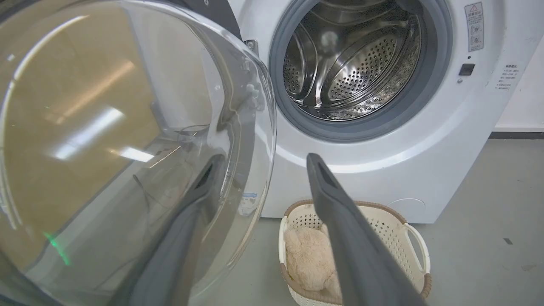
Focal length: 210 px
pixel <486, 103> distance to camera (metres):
0.384
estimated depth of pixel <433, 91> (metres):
0.402
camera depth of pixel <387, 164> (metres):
0.498
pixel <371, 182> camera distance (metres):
0.532
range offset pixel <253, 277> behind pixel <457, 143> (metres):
0.115
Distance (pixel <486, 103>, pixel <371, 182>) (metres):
0.282
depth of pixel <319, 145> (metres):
0.508
